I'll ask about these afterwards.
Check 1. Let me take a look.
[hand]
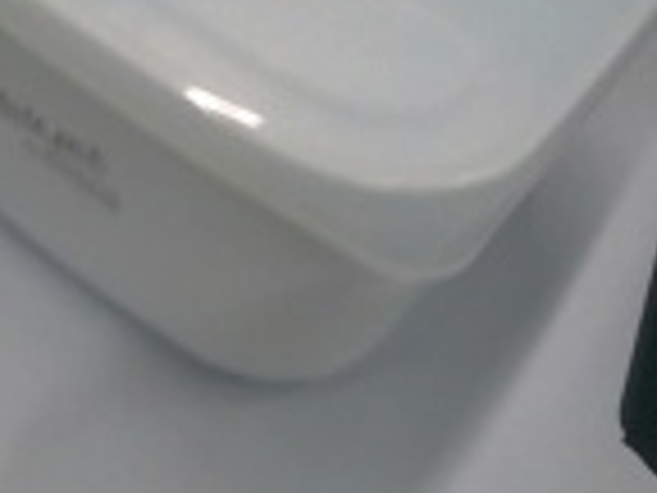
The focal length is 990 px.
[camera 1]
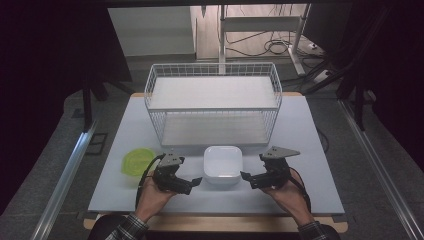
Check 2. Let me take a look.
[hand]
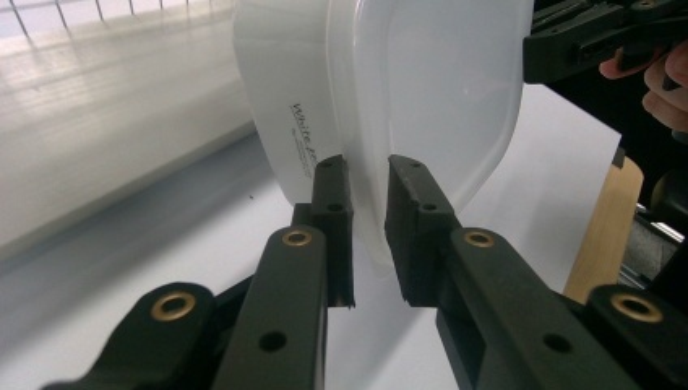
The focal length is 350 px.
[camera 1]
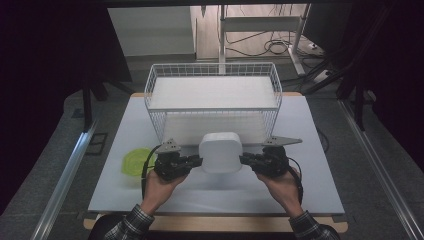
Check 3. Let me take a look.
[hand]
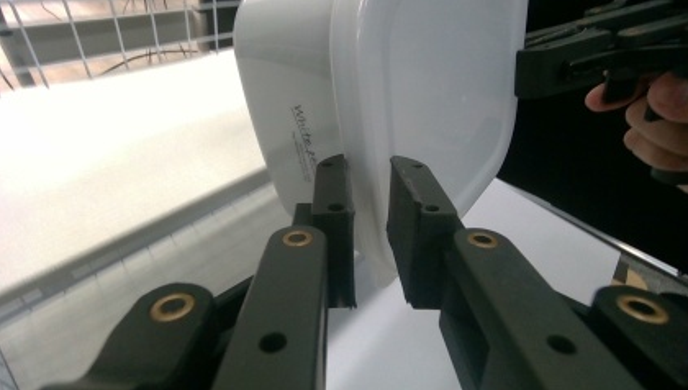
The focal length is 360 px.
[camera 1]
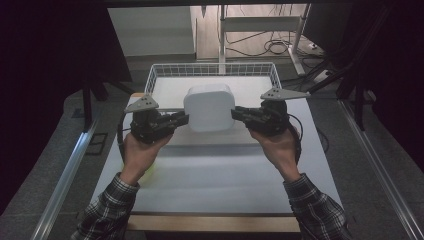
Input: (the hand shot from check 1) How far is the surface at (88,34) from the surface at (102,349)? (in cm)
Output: It comes to 6.4 centimetres.
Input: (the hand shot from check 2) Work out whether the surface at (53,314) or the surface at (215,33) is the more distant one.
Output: Probably the surface at (215,33).
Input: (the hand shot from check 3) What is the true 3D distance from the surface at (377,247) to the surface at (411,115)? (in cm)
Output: I'd say 5.3 centimetres.
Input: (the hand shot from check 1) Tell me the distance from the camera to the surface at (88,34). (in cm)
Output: 12.8 centimetres or so.
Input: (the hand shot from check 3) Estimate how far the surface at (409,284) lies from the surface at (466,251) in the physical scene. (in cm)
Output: Somewhere around 2.2 centimetres.
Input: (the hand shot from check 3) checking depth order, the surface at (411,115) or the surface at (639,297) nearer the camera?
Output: Closer: the surface at (639,297)
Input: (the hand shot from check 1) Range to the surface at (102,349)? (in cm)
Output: The depth is 17.1 centimetres.
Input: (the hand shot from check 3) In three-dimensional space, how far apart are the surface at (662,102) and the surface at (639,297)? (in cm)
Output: Somewhere around 15.9 centimetres.
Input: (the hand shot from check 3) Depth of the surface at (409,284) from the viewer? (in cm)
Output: 8.7 centimetres, roughly.
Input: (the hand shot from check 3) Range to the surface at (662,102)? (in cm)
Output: The surface at (662,102) sits about 16.8 centimetres away.
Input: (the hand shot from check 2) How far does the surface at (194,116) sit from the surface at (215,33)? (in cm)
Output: Somewhere around 10.8 centimetres.
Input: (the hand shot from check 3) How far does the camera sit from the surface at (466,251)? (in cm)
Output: I'd estimate 6.9 centimetres.
